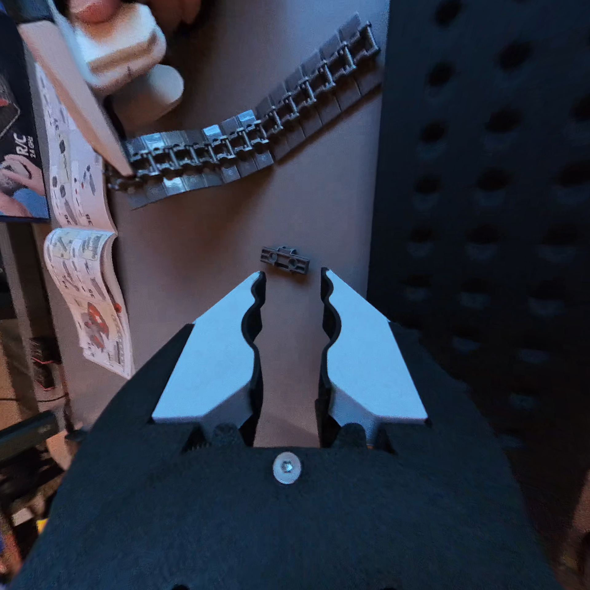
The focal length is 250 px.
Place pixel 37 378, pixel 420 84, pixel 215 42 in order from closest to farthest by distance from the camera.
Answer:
pixel 420 84
pixel 215 42
pixel 37 378

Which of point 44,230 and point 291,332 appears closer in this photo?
point 291,332

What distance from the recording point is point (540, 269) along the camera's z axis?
9.8 cm

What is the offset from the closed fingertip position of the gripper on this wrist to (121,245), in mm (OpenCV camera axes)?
(-190, -40, 118)

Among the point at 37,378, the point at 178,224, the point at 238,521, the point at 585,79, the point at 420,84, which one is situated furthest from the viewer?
the point at 37,378

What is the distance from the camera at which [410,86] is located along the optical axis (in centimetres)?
10.8

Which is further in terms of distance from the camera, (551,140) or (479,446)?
(551,140)

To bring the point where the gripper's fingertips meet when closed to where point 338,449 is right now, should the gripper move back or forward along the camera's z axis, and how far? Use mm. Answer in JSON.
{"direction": "back", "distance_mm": 99}

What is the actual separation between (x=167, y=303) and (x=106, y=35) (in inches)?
7.52

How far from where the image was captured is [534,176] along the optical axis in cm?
9.4

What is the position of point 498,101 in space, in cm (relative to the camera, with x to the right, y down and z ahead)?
(7.8, -7.5, 9.5)

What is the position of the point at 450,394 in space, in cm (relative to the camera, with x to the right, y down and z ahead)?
(4.3, 2.7, 6.8)

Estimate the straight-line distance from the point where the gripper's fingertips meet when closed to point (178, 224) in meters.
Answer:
0.134

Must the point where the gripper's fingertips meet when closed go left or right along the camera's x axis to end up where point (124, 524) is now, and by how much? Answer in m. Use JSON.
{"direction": "left", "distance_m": 0.029}

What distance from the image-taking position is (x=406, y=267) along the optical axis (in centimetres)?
12.2

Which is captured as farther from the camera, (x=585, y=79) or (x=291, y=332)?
(x=291, y=332)

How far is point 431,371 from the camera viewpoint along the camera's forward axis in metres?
0.075

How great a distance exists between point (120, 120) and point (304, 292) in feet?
0.517

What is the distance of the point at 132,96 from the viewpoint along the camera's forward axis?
0.154 metres

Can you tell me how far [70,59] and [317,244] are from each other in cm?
15.0

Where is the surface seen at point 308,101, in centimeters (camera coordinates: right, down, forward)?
(0.8, -11.3, 14.5)

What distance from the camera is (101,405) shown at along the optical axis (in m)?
0.376

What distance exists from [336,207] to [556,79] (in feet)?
0.315

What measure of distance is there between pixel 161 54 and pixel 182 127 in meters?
0.070

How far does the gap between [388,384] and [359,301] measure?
42 mm

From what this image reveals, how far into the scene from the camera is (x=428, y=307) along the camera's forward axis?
0.120 metres

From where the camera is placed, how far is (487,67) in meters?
0.095
